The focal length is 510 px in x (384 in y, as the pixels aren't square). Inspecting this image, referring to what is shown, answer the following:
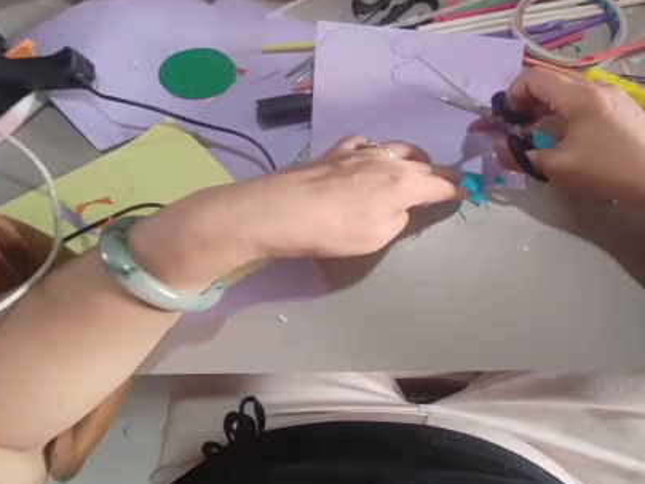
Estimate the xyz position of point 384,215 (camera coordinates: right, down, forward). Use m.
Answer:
(0.031, -0.017, 0.245)

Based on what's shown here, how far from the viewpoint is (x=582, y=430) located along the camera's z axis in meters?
0.437

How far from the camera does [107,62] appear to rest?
14.54 inches

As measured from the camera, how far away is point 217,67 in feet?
1.198

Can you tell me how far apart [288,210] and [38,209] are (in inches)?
8.29

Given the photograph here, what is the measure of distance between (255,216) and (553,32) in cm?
31.6

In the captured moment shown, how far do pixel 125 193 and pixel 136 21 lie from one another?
0.178 m

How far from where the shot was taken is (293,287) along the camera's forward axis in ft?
1.054

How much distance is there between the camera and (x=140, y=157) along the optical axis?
13.65 inches

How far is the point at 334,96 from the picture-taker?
13.19 inches

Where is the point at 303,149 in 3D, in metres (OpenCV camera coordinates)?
(-0.012, -0.084, 0.343)

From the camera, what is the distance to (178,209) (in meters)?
0.236

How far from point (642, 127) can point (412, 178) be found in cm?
13.2

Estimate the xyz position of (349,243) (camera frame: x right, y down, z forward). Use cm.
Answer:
(1.3, 0.0, 24.1)

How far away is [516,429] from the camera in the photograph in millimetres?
432

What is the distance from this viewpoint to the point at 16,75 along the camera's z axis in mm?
355
